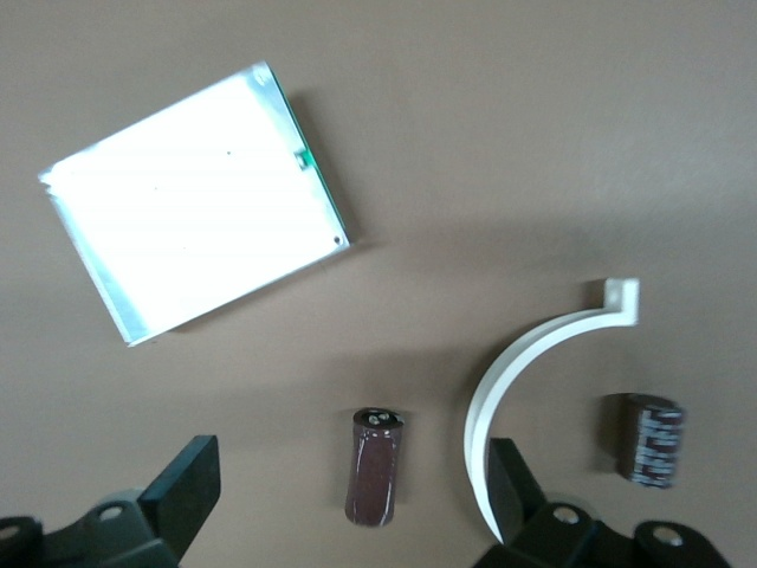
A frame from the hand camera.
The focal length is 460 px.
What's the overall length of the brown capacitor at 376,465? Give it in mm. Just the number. 67
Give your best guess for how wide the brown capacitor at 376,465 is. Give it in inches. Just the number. 1.1
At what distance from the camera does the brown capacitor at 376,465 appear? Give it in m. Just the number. 0.263
